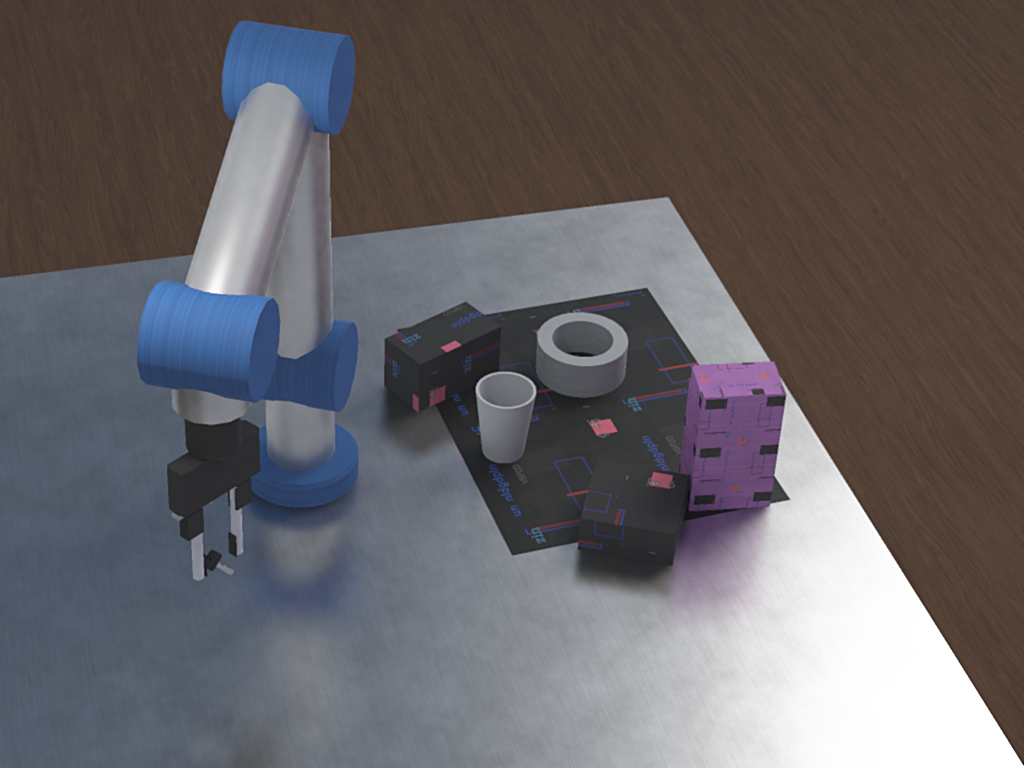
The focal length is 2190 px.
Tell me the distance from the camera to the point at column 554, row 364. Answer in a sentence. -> Judging by eye, the point at column 554, row 364 is 8.8 ft from the camera.
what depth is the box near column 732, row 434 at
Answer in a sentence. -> The range from the camera to the box near column 732, row 434 is 8.1 ft.
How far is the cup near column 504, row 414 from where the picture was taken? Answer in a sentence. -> In camera coordinates, the cup near column 504, row 414 has a depth of 8.3 ft.
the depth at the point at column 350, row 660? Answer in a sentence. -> In camera coordinates, the point at column 350, row 660 has a depth of 7.6 ft.
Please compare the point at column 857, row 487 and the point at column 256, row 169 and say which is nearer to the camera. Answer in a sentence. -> Of the point at column 857, row 487 and the point at column 256, row 169, the shallower in depth is the point at column 256, row 169.
